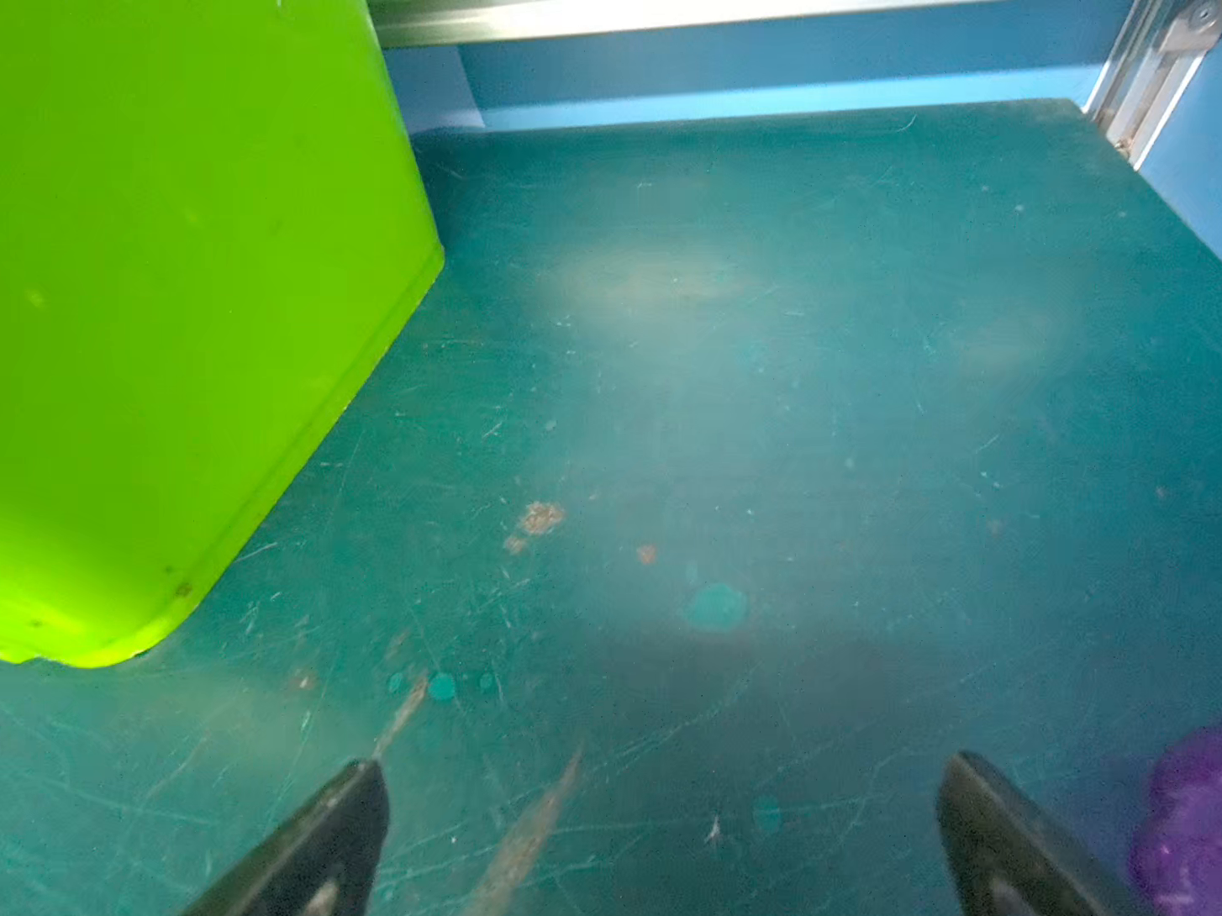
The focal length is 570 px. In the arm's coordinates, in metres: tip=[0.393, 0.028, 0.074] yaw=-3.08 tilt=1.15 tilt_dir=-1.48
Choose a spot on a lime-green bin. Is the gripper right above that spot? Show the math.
Lime-green bin: at (141, 250)
Where the gripper would land: (655, 842)
Offset right in the picture ≈ -0.133 m
Offset up in the picture ≈ 0.117 m
Picture right, in the arm's axes = (cos(yaw), sin(yaw)) = (cos(-3.08), sin(-3.08)) = (-0.998, -0.062)
Picture up, in the arm's axes = (-sin(yaw), cos(yaw)) = (0.062, -0.998)
Move = offset right × picture right + offset up × picture up = -0.133 × (-0.998, -0.062) + 0.117 × (0.062, -0.998) = (0.140, -0.109) m
New position = tip + move = (0.393, 0.028) + (0.140, -0.109) = (0.533, -0.081) m
Length of the move = √(0.140² + (-0.109)²) = 0.177 m
Lined up (within 0.02 m)? 0.177 ≥ 0.02, so no
